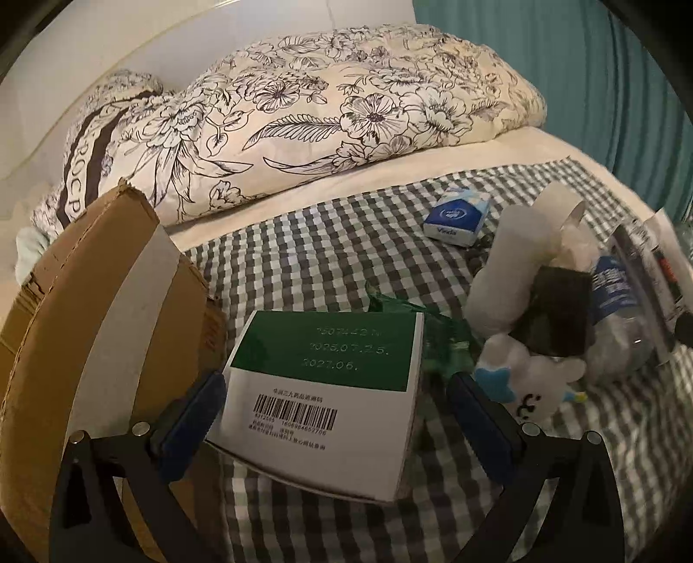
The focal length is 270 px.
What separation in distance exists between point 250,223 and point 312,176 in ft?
0.358

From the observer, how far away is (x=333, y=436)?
0.086m

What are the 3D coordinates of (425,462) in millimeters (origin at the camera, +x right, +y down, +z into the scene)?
(52, 96, 128)

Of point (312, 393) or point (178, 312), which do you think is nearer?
point (312, 393)

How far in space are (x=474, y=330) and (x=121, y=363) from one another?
8.33 inches

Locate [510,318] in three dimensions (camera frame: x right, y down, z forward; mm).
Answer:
(112, 14, 146)

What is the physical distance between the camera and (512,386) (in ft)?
0.369

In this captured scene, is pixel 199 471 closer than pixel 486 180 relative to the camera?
Yes

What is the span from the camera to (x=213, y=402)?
0.313 feet

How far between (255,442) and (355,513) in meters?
0.081

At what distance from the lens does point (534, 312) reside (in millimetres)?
131

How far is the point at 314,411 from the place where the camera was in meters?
0.094

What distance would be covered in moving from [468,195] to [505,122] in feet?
1.004

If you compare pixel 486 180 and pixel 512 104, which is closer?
pixel 486 180

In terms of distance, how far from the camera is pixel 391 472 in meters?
0.072

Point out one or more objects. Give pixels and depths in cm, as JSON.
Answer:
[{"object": "checked cloth", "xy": [302, 259], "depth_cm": 26.0}]

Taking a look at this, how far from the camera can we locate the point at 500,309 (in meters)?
0.145

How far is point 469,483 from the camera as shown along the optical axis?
0.366 ft
